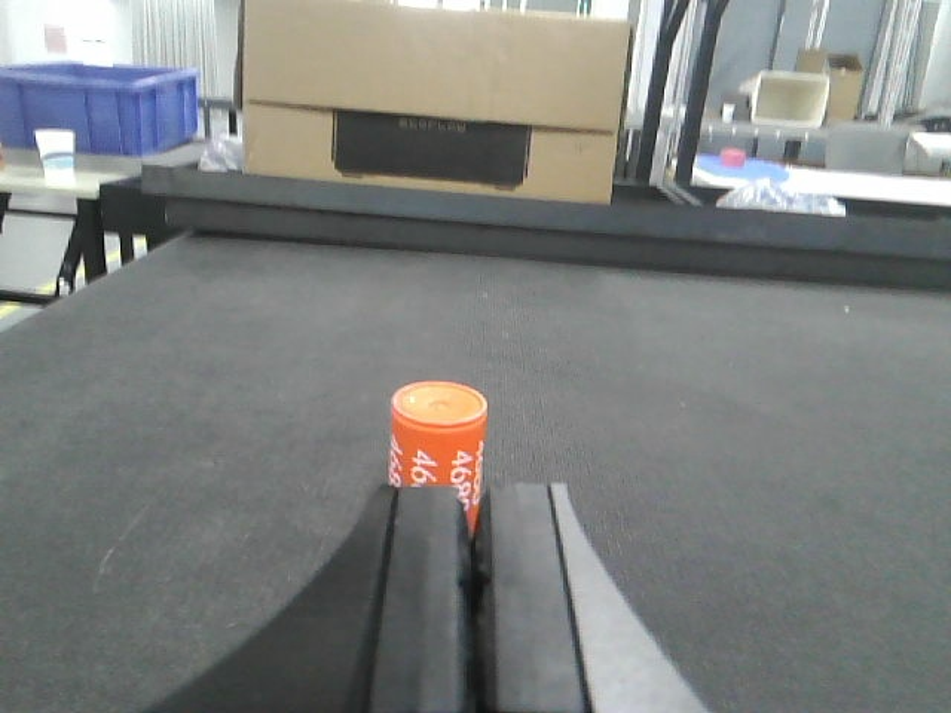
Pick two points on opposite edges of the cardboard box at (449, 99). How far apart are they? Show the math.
Actual size ≈ 45.2 cm
Opposite edges: (244, 84), (619, 112)
Size in the image = √((619 - 244)² + (112 - 84)²) = 376 px
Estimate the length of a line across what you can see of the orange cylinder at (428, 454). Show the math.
Actual size ≈ 4.4 cm
Opposite edges: (389, 452), (481, 458)
Size in the image = √((481 - 389)² + (458 - 452)²) = 92 px
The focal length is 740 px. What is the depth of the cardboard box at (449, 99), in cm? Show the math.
Depth = focal length · actual size / size in the image = 740 · 45.2 / 376 = 89.0 cm
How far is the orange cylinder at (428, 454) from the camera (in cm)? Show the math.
Depth = focal length · actual size / size in the image = 740 · 4.4 / 92 = 35.4 cm
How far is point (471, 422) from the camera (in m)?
0.340
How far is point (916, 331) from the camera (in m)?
0.746
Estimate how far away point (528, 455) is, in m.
0.474
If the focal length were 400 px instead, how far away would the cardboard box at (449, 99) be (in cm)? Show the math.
Depth = focal length · actual size / size in the image = 400 · 45.2 / 376 = 48.1 cm
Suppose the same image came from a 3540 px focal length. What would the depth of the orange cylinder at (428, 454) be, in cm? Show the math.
Depth = focal length · actual size / size in the image = 3540 · 4.4 / 92 = 169.3 cm
